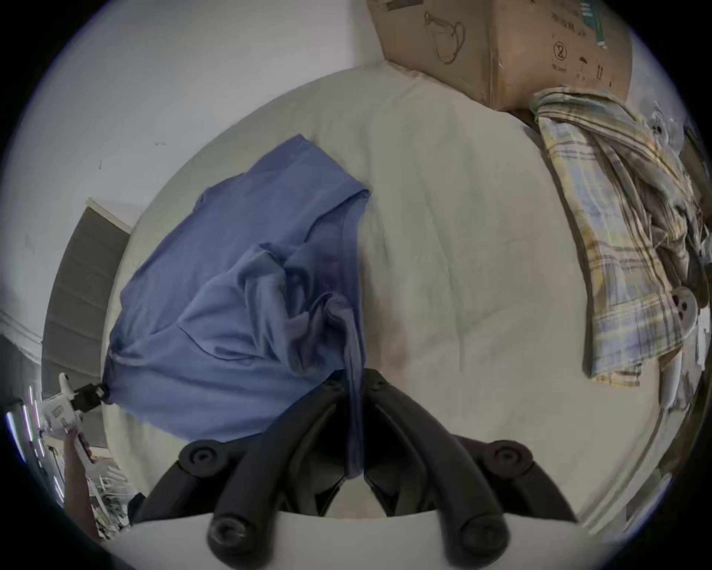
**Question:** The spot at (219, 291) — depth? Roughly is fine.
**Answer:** Somewhere near 18 cm.

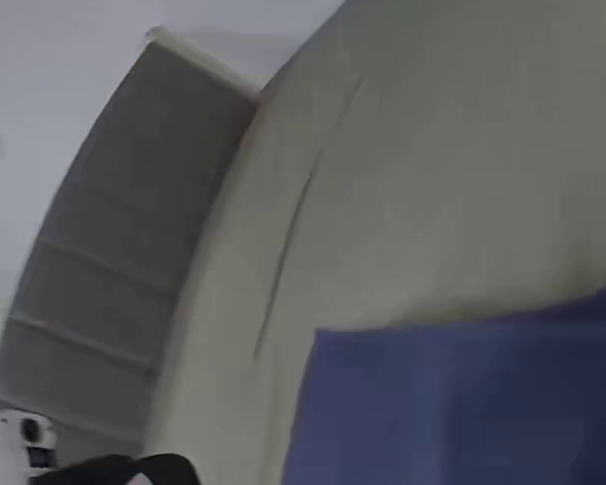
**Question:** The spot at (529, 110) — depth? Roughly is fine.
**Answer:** Somewhere near 24 cm.

